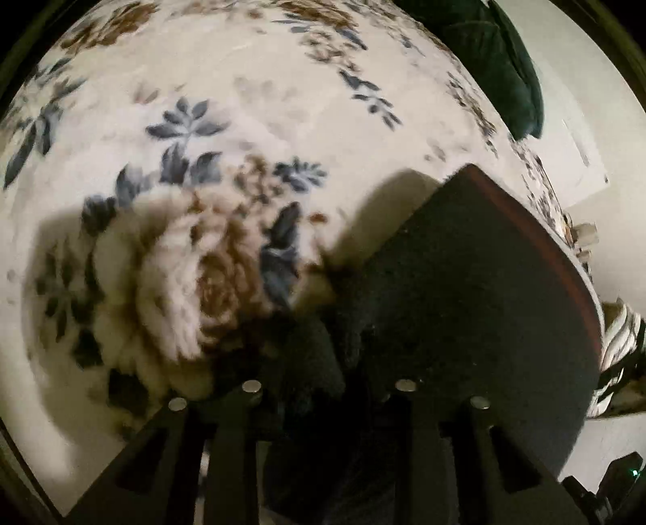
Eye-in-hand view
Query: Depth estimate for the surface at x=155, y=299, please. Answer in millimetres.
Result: Roughly 92 millimetres.
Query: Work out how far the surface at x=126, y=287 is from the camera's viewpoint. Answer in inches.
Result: Maybe 3 inches.
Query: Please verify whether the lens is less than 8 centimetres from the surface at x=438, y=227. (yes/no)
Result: No.
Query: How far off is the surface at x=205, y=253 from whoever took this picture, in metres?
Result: 0.10 metres, roughly.
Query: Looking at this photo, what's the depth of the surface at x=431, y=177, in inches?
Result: Looks like 8 inches.
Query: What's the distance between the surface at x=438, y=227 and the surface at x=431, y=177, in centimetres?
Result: Roughly 6 centimetres.
